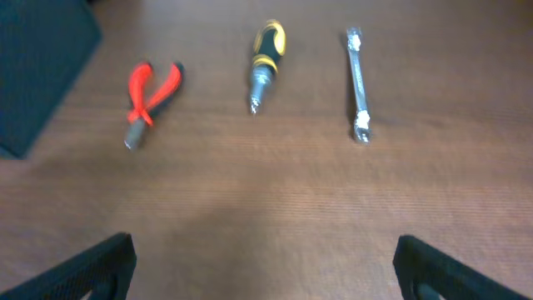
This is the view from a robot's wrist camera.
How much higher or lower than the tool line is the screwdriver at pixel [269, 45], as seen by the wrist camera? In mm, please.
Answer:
up by 52 millimeters
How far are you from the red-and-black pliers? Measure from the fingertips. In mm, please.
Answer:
approx. 203 millimeters
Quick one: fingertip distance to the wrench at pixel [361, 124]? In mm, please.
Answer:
approx. 192 millimeters
